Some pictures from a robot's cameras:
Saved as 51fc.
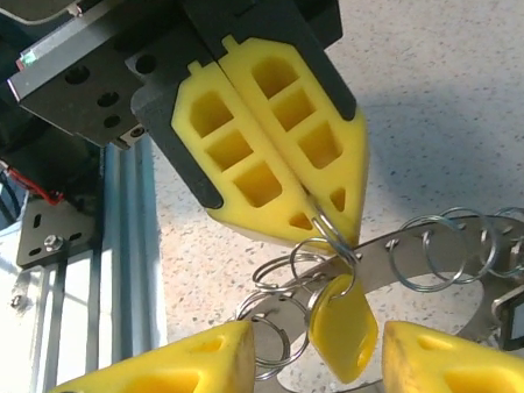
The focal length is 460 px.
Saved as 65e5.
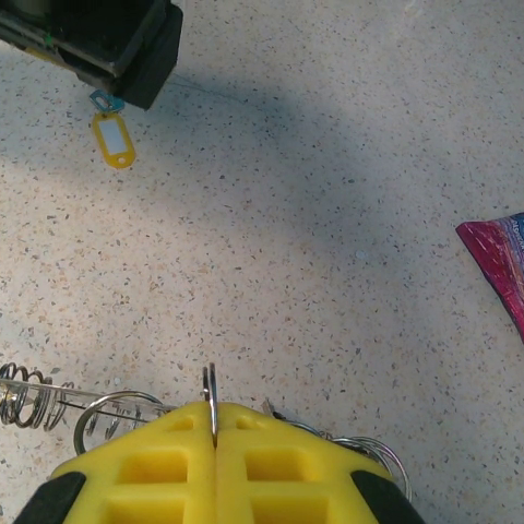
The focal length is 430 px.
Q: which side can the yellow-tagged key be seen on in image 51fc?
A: right
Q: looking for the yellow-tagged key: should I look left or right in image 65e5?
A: left
